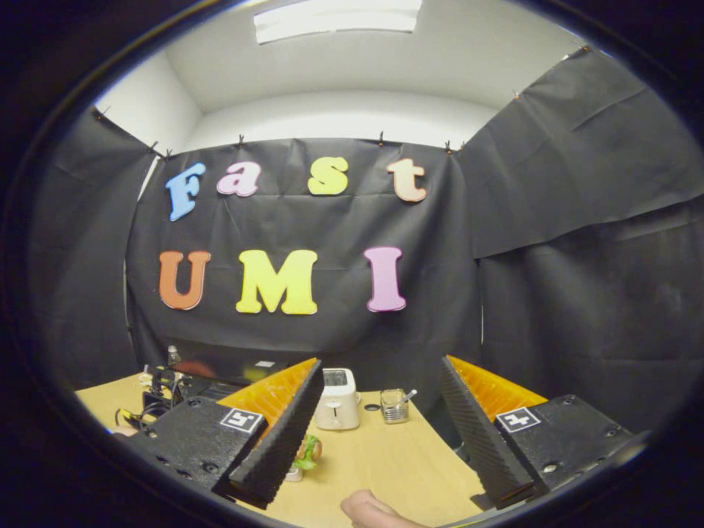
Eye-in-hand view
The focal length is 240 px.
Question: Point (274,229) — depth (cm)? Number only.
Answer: 105.1

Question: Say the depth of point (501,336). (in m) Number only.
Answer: 0.776

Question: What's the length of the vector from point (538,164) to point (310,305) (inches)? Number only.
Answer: 43.3

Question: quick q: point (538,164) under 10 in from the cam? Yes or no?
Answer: no

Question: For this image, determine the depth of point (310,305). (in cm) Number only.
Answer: 98.3

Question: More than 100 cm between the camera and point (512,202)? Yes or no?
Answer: no

